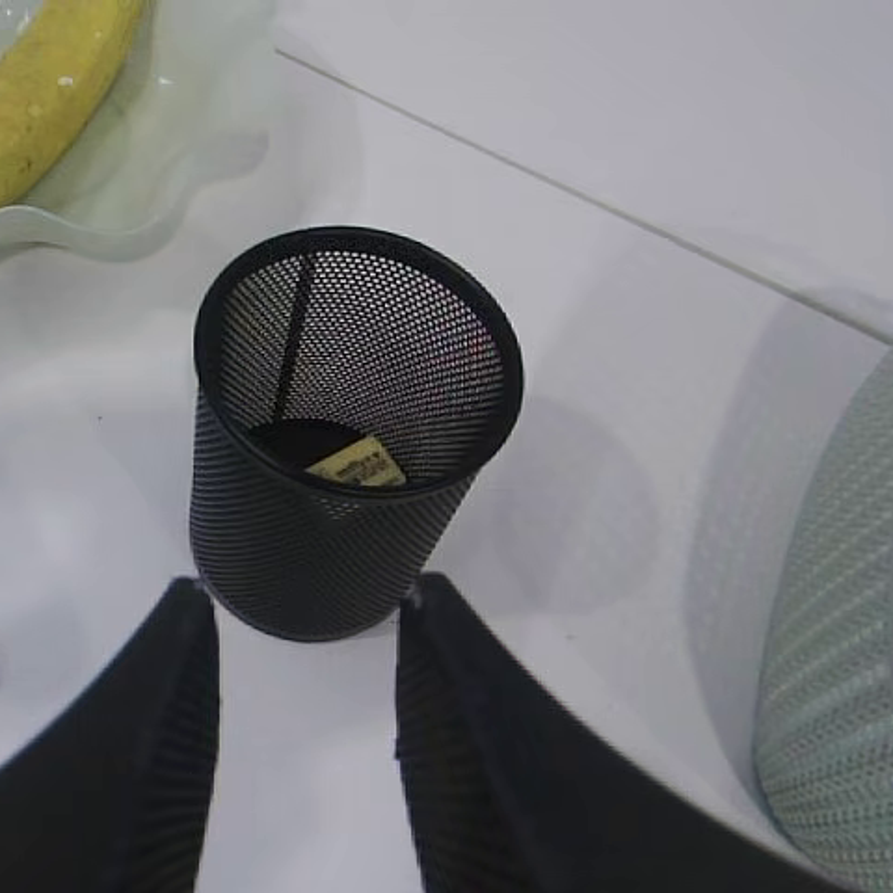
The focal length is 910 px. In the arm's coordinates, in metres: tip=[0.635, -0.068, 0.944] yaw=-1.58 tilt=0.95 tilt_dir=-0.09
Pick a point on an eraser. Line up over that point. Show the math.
Eraser: pixel (361, 464)
Spot straight below the gripper: (240, 782)
Offset right in the picture ≈ 0.038 m
Offset up in the picture ≈ 0.098 m
Picture right, in the arm's axes = (cos(yaw), sin(yaw)) = (cos(-1.58), sin(-1.58)) = (-0.009, -1.000)
Picture up, in the arm's axes = (-sin(yaw), cos(yaw)) = (1.000, -0.009)
Move = offset right × picture right + offset up × picture up = 0.038 × (-0.009, -1.000) + 0.098 × (1.000, -0.009) = (0.098, -0.039) m
Goal = tip + move = (0.635, -0.068) + (0.098, -0.039) = (0.733, -0.107) m
Length of the move = √(0.098² + (-0.039)²) = 0.105 m
Lined up already (within 0.02 m)? 0.105 ≥ 0.02, so no
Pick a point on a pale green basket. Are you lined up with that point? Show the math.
Pale green basket: pixel (851, 672)
Spot straight below the gripper: (240, 782)
Offset right in the picture ≈ 0.150 m
Offset up in the picture ≈ 0.016 m
Picture right, in the arm's axes = (cos(yaw), sin(yaw)) = (cos(-1.58), sin(-1.58)) = (-0.009, -1.000)
Picture up, in the arm's axes = (-sin(yaw), cos(yaw)) = (1.000, -0.009)
Move = offset right × picture right + offset up × picture up = 0.150 × (-0.009, -1.000) + 0.016 × (1.000, -0.009) = (0.015, -0.150) m
Goal = tip + move = (0.635, -0.068) + (0.015, -0.150) = (0.650, -0.218) m
Length of the move = √(0.015² + (-0.150)²) = 0.151 m
Lined up (within 0.02 m)? 0.151 ≥ 0.02, so no
